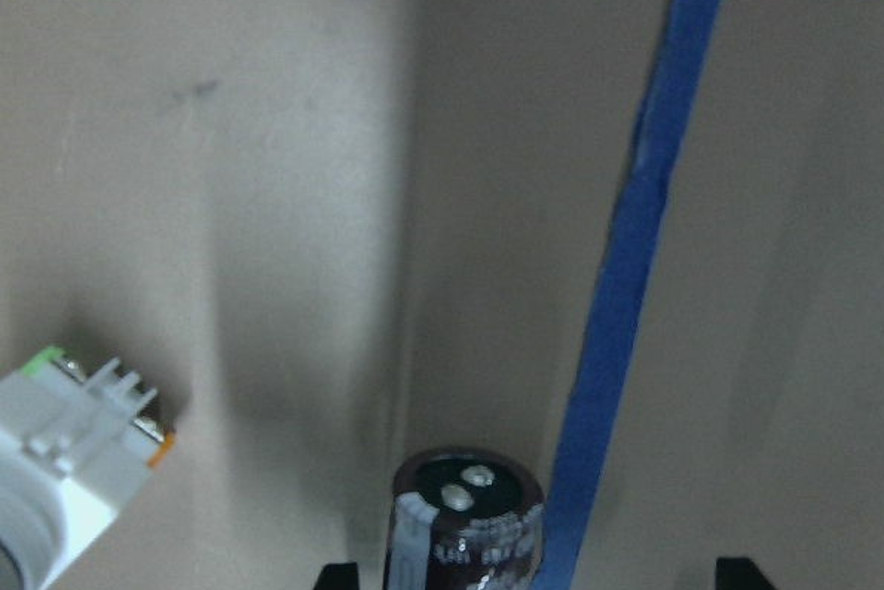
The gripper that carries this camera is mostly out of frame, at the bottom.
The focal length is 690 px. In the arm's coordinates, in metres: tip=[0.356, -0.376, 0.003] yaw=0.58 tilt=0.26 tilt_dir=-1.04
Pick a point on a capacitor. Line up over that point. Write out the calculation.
Capacitor: at (459, 574)
Going straight down, the gripper lands at: (531, 568)
Error right in the image ≈ -0.016 m
Error up in the image ≈ 0.023 m
Image right, in the arm's axes = (cos(yaw), sin(yaw)) = (cos(0.58), sin(0.58)) = (0.836, 0.548)
Image up, in the arm's axes = (-sin(yaw), cos(yaw)) = (-0.548, 0.836)
Move = error right · image right + error up · image up = -0.016 · (0.836, 0.548) + 0.023 · (-0.548, 0.836) = (-0.026, 0.010) m
Goal = tip + move = (0.356, -0.376) + (-0.026, 0.010) = (0.330, -0.366) m
Length of the move = √((-0.026)² + 0.010²) = 0.028 m
Lined up already (within 0.02 m)? 0.028 ≥ 0.02, so no
